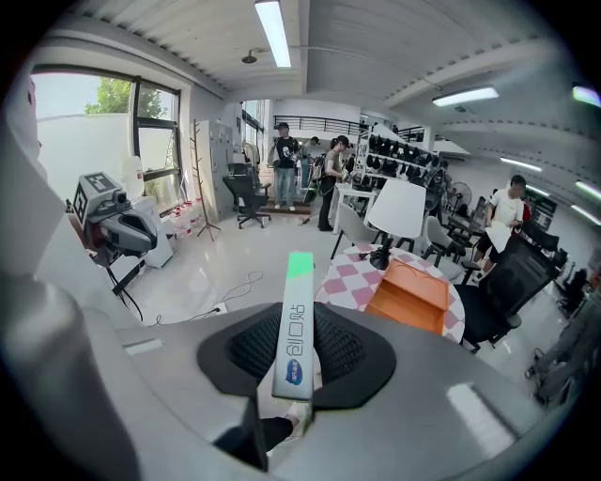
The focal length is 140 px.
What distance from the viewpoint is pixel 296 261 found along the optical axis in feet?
0.388

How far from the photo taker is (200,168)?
208.9cm

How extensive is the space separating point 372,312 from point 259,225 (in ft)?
7.829

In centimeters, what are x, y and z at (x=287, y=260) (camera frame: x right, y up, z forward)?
(-17.0, -28.6, 172.4)

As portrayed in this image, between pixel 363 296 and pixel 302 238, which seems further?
pixel 302 238

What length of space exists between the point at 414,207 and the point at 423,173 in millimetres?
3574

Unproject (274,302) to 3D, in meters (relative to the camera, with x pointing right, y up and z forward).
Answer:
(-0.242, -0.581, 1.197)

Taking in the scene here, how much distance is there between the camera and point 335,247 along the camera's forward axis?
5.469ft

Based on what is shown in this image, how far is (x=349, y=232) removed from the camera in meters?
1.345

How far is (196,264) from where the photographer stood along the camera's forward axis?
59.63 inches

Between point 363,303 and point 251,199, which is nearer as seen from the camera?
point 363,303

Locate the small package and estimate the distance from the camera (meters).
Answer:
(295, 324), 0.089 meters

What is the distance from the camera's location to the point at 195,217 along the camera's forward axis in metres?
2.148

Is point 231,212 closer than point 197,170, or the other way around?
point 197,170

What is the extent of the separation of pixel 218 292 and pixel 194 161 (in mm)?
2382

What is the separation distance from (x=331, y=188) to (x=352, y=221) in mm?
1096

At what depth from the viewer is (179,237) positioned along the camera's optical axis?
5.779 feet

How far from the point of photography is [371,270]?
0.562 meters
